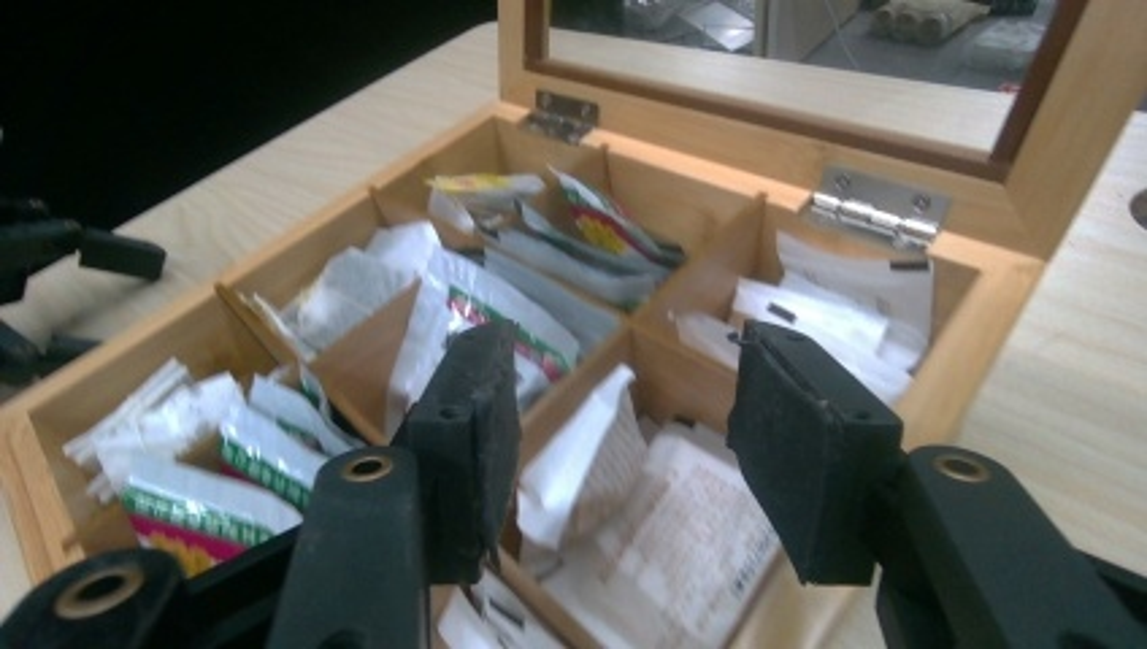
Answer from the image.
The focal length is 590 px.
> If the image's left-right axis were kept as is, which side of the thin white packet near column 582, row 471 would the lid be on: right or left?
right
> If columns are counted from the image's left edge, is the thin white packet near column 582, row 471's column number minus the metal hinge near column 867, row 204's negative or positive?
negative
